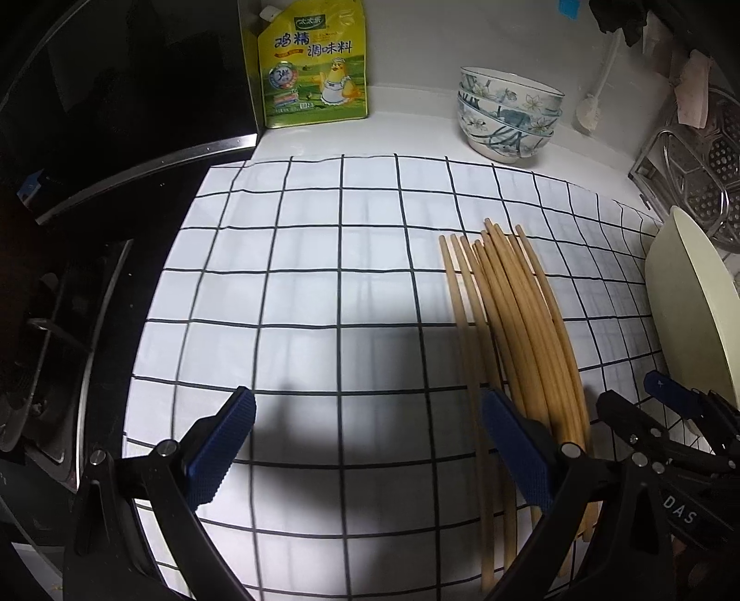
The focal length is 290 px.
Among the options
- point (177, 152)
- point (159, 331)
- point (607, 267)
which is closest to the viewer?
point (159, 331)

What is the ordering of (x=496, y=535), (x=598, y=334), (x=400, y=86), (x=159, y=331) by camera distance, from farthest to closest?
(x=400, y=86), (x=598, y=334), (x=159, y=331), (x=496, y=535)

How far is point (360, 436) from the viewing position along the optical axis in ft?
0.435

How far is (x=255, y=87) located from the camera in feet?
0.722

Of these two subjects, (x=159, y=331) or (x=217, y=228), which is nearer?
(x=159, y=331)

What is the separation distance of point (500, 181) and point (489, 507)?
255 millimetres

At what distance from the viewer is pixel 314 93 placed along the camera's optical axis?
251 millimetres

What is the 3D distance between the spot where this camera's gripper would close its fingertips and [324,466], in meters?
0.049

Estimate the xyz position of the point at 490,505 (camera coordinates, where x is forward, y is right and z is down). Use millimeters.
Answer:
(115, 65, 105)

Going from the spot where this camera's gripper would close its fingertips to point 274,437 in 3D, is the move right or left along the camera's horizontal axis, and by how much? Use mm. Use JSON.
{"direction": "left", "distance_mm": 48}

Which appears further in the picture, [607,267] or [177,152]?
[177,152]

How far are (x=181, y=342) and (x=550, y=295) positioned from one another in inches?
9.76

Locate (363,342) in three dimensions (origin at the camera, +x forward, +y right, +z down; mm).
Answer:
(157, -3, 18)

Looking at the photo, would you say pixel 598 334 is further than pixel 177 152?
No

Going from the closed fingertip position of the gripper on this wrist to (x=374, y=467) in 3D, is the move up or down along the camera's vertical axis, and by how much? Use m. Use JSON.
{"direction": "down", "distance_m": 0.043}

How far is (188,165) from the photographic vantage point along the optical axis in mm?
246

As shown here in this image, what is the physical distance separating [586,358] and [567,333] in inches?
0.97

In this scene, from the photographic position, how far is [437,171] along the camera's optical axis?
219 millimetres

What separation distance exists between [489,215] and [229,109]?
287mm

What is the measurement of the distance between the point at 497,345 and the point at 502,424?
3.14 inches

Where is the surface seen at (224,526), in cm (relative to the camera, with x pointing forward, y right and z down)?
(10.0, -7.6, 11.3)

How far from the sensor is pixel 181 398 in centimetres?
12.7

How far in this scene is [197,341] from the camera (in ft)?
0.472

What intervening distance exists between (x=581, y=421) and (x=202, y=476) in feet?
0.659

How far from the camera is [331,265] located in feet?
0.586

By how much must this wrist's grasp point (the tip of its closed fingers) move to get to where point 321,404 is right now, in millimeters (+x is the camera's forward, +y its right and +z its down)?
(8, -24, 14)

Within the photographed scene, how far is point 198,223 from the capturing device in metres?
0.183
